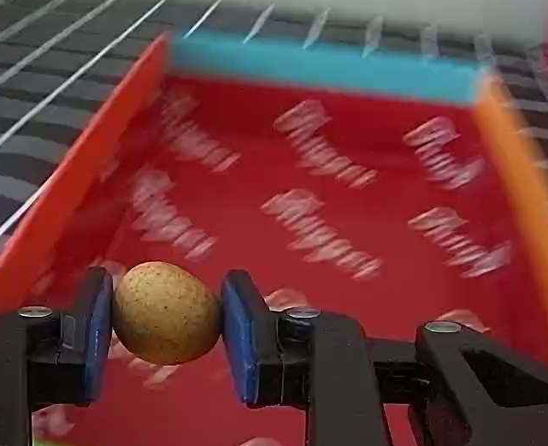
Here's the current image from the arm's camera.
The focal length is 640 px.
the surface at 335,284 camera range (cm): 24.7
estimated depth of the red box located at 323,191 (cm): 29.9
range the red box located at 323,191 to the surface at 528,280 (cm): 11.6
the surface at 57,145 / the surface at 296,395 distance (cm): 25.3
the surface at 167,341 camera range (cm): 12.6
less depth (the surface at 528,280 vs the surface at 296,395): surface at 296,395
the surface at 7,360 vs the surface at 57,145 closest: surface at 7,360
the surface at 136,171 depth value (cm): 27.8
